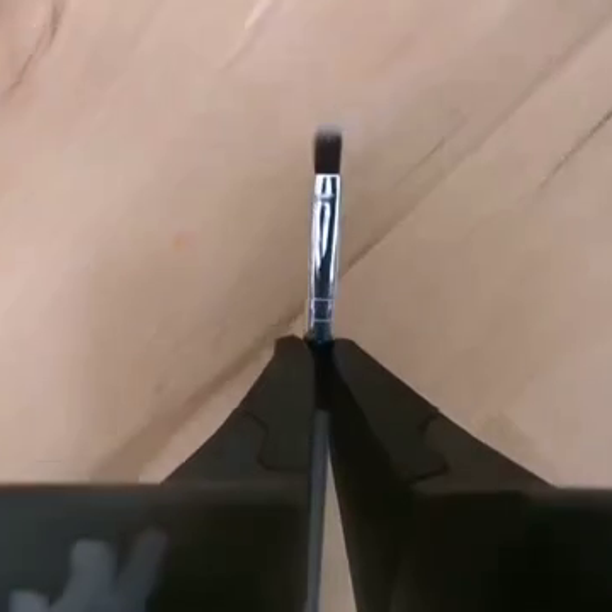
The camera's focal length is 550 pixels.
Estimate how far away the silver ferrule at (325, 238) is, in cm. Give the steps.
Real size ≈ 3.2 cm
Edges: (321, 341), (328, 174)
Size in pixels = √((328 - 321)² + (341 - 174)²) = 167 px
Depth = focal length × real size / size in pixels = 550 × 3.2 / 167 = 10.5 cm
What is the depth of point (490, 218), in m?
0.11
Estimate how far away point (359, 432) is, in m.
0.07
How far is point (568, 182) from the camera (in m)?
0.11
